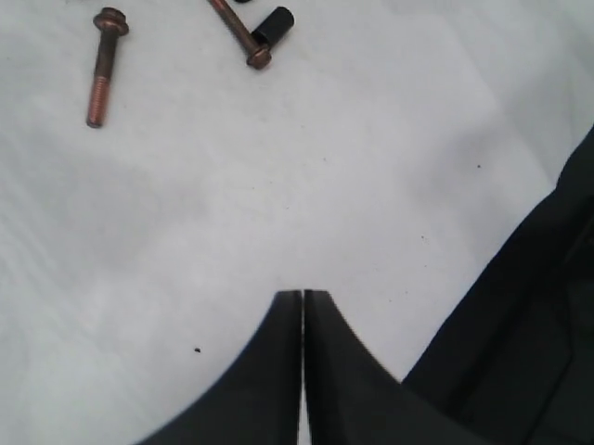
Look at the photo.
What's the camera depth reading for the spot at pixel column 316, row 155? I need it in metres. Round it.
about 0.35 metres
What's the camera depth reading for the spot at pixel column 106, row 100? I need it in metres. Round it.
about 0.29 metres
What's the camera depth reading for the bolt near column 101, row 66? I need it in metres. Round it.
about 0.28 metres
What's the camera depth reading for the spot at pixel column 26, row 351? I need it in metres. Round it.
about 0.24 metres
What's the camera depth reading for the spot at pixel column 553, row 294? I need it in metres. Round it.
about 0.44 metres
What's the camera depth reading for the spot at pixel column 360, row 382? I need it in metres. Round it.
about 0.08 metres
